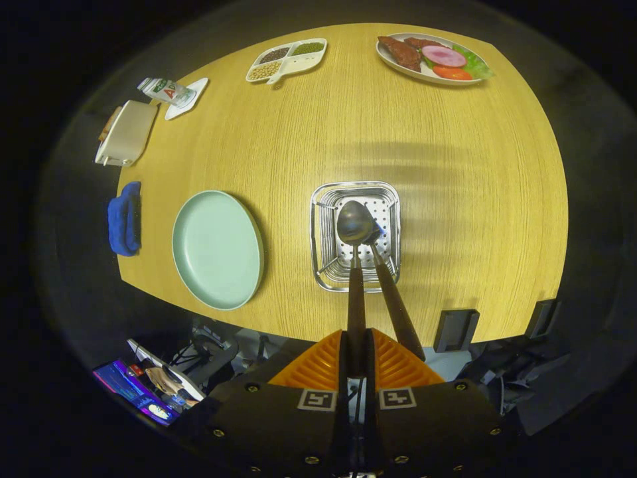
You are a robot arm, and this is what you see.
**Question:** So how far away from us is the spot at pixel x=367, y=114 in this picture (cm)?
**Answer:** 25.5cm

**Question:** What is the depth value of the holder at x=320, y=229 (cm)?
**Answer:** 28.8cm

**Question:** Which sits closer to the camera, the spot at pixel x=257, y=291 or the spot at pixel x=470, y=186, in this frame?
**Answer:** the spot at pixel x=470, y=186

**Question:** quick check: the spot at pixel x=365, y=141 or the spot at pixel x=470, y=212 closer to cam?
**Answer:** the spot at pixel x=470, y=212

